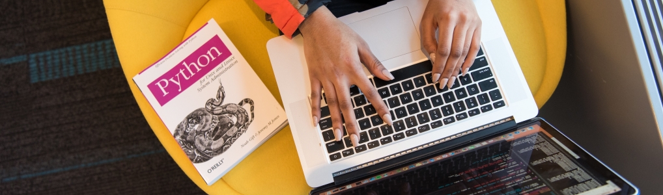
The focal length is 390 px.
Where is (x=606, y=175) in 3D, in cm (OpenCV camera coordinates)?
(41, 12, 58)

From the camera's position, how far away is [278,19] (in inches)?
29.5

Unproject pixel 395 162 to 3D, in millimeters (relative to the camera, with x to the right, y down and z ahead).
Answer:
(116, 117, 713)

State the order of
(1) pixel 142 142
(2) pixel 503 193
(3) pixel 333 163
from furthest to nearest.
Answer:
(1) pixel 142 142 > (3) pixel 333 163 > (2) pixel 503 193

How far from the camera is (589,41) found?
79cm

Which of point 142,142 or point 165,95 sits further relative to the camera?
point 142,142

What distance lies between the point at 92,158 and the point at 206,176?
83 cm

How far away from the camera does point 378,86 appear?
0.74m

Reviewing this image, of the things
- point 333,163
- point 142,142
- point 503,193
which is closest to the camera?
point 503,193

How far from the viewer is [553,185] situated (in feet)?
1.93

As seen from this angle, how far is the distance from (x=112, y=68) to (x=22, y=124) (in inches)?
14.8

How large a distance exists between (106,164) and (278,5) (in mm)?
1010

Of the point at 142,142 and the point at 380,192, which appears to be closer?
the point at 380,192

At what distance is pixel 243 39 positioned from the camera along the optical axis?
0.86m

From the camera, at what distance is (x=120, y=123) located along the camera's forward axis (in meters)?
1.37

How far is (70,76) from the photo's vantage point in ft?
4.62

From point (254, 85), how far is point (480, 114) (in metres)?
0.44

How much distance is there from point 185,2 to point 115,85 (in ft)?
2.41

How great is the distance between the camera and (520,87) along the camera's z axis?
2.41 ft

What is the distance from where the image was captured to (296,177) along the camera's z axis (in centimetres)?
80

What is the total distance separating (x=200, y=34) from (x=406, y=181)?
1.66ft

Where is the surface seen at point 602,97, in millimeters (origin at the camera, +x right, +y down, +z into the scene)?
(529, -1, 771)

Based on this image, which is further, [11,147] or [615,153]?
[11,147]
